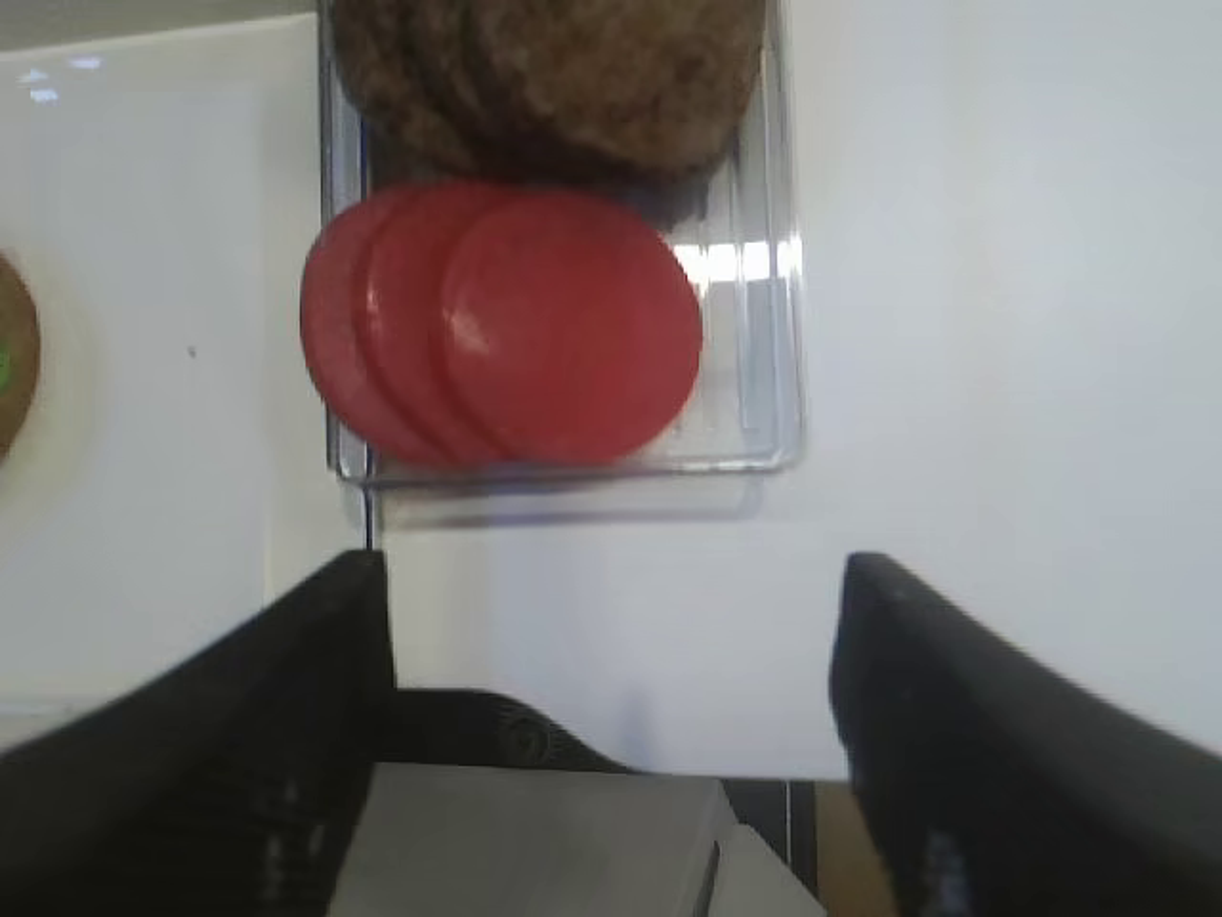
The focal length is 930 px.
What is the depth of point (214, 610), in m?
0.32
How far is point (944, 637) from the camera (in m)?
0.09
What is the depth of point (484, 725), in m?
0.30
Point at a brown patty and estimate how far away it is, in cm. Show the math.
Position in the image: (642, 85)
Edge pixels: (482, 88), (753, 88)
Size in the image = 753 - 482 = 271 px
Actual size ≈ 7.9 cm
Distance from the camera = focal length · actual size / size in the image = 930 · 7.9 / 271 = 27.1 cm
